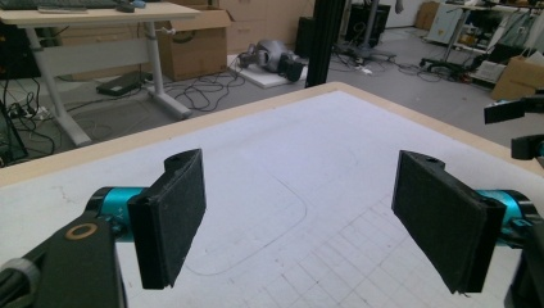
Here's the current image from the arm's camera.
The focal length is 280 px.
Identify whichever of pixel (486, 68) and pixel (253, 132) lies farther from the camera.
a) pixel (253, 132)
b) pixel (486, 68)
b)

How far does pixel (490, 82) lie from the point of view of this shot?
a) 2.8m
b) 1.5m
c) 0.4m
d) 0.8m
a)

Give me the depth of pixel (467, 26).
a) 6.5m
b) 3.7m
b)

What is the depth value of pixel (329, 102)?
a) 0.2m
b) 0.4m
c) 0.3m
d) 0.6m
d)

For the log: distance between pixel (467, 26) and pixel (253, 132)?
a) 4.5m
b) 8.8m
a)

